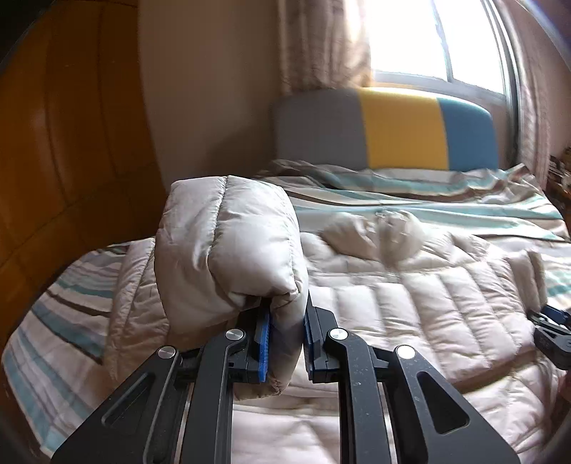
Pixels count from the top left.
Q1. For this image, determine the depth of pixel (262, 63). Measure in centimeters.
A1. 96.6 cm

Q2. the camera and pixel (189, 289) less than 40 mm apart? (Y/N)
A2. N

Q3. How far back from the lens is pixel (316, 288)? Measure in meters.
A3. 0.276 m

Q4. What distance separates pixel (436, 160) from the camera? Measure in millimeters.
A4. 782 mm

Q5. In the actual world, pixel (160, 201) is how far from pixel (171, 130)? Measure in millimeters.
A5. 552 mm

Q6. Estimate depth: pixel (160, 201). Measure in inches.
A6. 59.2 in

